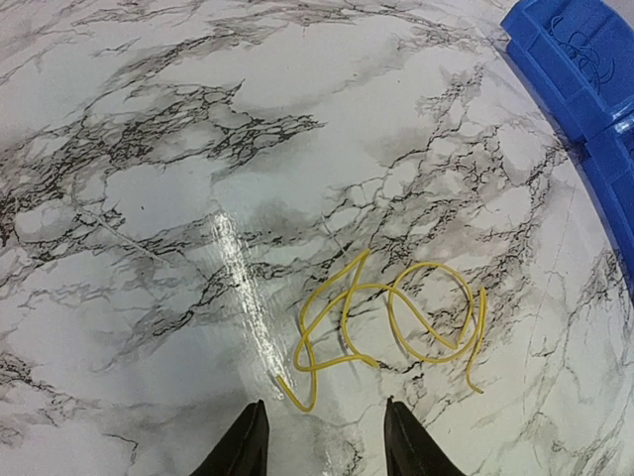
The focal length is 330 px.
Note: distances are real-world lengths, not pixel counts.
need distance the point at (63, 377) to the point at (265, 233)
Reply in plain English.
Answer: distance from the point at (63, 377) to the point at (265, 233) is roughly 12.1 centimetres
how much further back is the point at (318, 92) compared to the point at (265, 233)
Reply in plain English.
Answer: The range offset of the point at (318, 92) beyond the point at (265, 233) is 3.7 centimetres.
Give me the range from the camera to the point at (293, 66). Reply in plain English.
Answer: The point at (293, 66) has a depth from the camera of 19.9 centimetres.
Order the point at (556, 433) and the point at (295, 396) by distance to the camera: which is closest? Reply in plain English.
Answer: In this photo, of the point at (556, 433) and the point at (295, 396), the one closer to the camera is the point at (295, 396).
